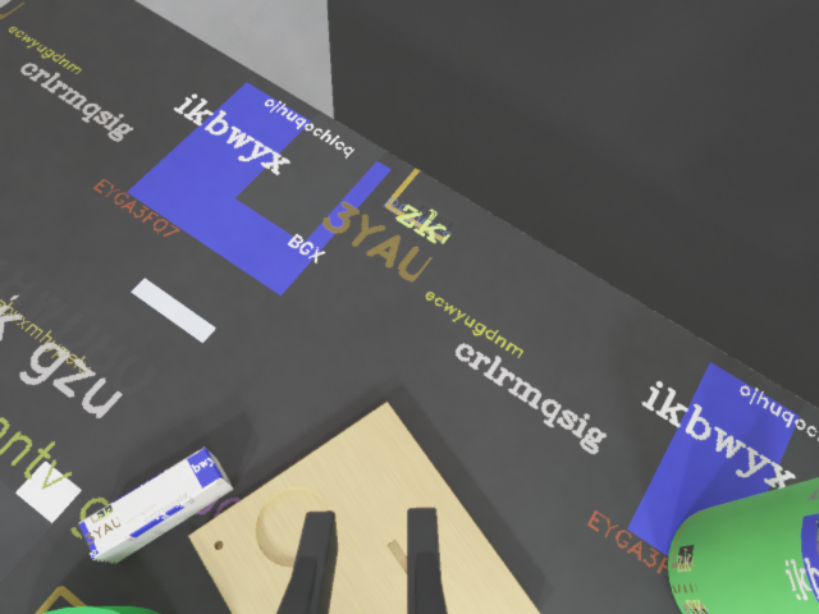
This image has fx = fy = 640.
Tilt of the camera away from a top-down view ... 25°
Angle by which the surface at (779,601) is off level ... 90°
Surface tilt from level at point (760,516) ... 90°
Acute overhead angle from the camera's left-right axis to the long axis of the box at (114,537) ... 34°
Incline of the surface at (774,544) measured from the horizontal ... 90°
